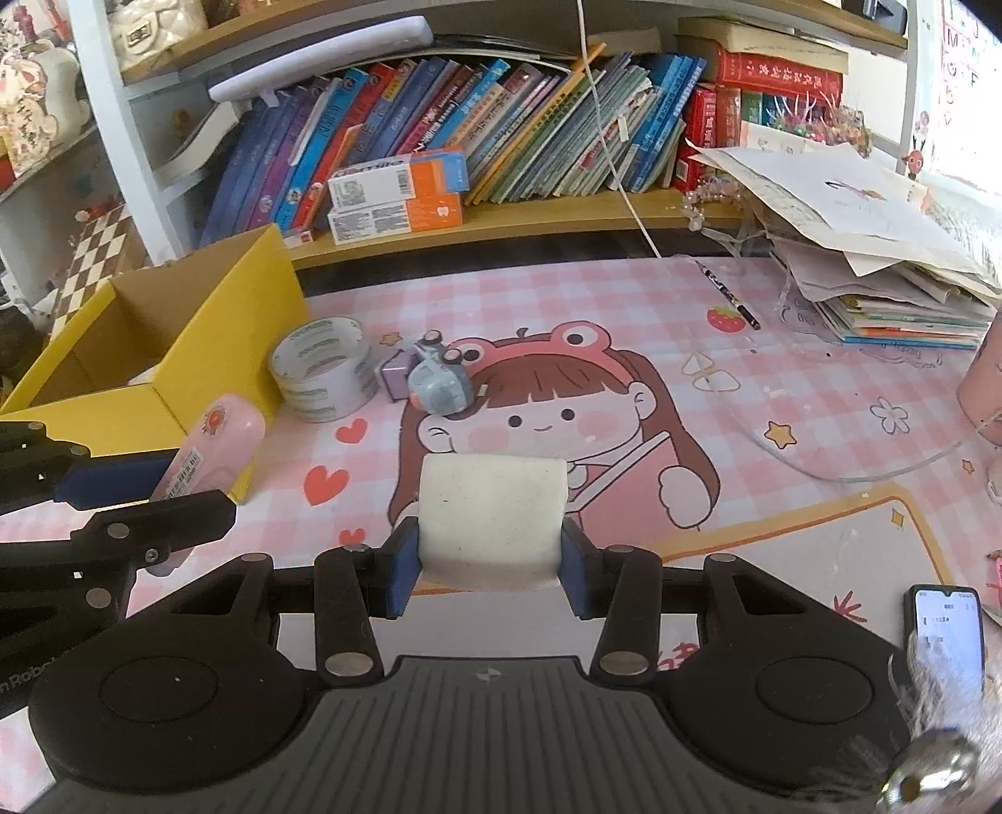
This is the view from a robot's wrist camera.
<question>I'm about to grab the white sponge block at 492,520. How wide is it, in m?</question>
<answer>0.043</answer>
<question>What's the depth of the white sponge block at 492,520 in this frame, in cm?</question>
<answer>13.8</answer>
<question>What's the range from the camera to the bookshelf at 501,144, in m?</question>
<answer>0.459</answer>
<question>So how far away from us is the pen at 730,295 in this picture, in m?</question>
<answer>0.399</answer>
